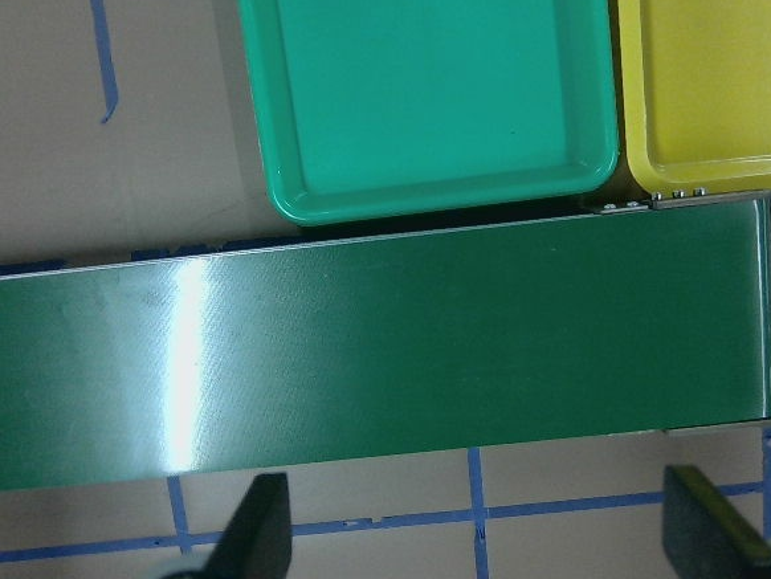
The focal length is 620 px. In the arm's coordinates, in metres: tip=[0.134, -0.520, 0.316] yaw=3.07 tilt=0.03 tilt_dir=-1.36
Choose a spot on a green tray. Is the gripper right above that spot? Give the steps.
Green tray: at (431, 76)
Where the gripper would land: (449, 317)
Offset right in the image ≈ -0.008 m
Offset up in the image ≈ 0.170 m
Image right, in the arm's axes = (cos(yaw), sin(yaw)) = (cos(3.07), sin(3.07)) = (-0.997, 0.072)
Image up, in the arm's axes = (-sin(yaw), cos(yaw)) = (-0.072, -0.997)
Move = offset right × image right + offset up × image up = -0.008 × (-0.997, 0.072) + 0.170 × (-0.072, -0.997) = (-0.004, -0.170) m
New position = tip + move = (0.134, -0.520) + (-0.004, -0.170) = (0.130, -0.690) m
Distance to move = √((-0.004)² + (-0.170)²) = 0.170 m
Lined up (within 0.02 m)? 0.170 ≥ 0.02, so no
